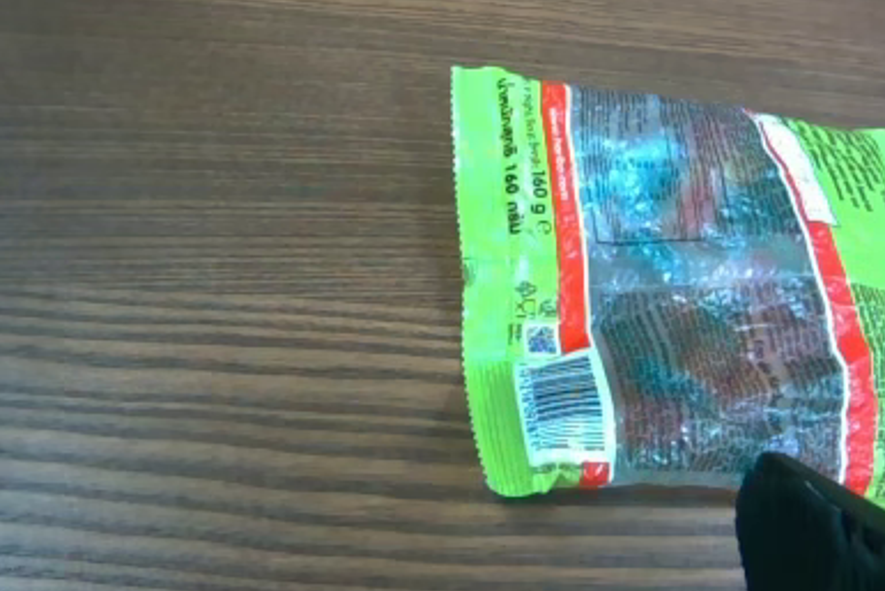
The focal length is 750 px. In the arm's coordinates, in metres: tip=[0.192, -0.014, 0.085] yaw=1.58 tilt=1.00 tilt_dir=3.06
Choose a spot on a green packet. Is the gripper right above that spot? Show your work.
Green packet: pixel (743, 293)
Going straight down, the gripper lands at: (292, 581)
Offset right in the image ~ 0.121 m
Offset up in the image ~ 0.075 m
Image right, in the arm's axes = (cos(yaw), sin(yaw)) = (cos(1.58), sin(1.58)) = (-0.009, 1.000)
Image up, in the arm's axes = (-sin(yaw), cos(yaw)) = (-1.000, -0.009)
Move = offset right * image right + offset up * image up = 0.121 * (-0.009, 1.000) + 0.075 * (-1.000, -0.009) = (-0.076, 0.120) m
New position = tip + move = (0.192, -0.014) + (-0.076, 0.120) = (0.116, 0.106) m
Distance to move = sqrt((-0.076)**2 + 0.120**2) = 0.142 m
Lined up (within 0.02 m)? 0.142 >= 0.02, so no
